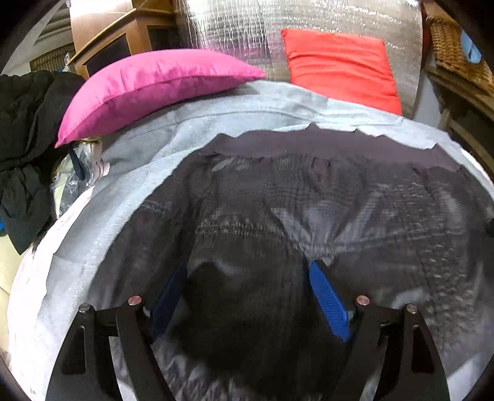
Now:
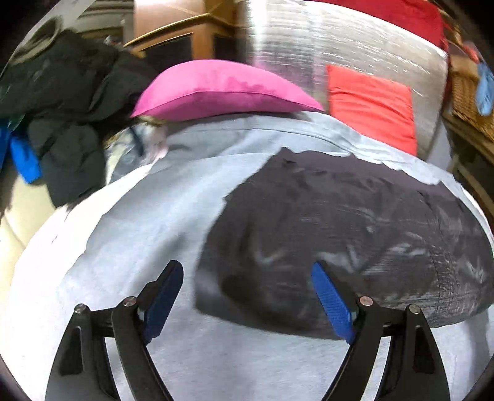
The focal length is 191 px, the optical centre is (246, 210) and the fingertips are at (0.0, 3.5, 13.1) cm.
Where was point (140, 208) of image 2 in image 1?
[77, 243]
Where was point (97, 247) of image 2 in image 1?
[52, 290]
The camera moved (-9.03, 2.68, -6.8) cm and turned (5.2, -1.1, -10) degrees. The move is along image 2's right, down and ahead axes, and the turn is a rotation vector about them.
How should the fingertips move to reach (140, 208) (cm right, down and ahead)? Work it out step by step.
Same point in image 1: (77, 243)
Lens distortion: too large to triangulate
Estimated depth: about 26.8 cm
Right of the camera: about -16.8 cm
Down from the camera: about -0.3 cm
From the fingertips = (right, down, depth) - fingertips = (-16.8, -0.3, 26.8) - (0.0, 3.5, 13.1) = (-16.8, -3.8, 13.7) cm
Would closing now pinch that exact spot? no
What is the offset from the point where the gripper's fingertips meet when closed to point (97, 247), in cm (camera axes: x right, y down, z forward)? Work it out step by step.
Same point in image 1: (52, 290)
Lens distortion: too large to triangulate
Estimated depth: about 20.9 cm
Right of the camera: about -21.6 cm
Down from the camera: about 5.3 cm
From the fingertips = (right, down, depth) - fingertips = (-21.6, 5.3, 20.9) - (0.0, 3.5, 13.1) = (-21.6, 1.8, 7.8) cm
Would closing now pinch that exact spot? no
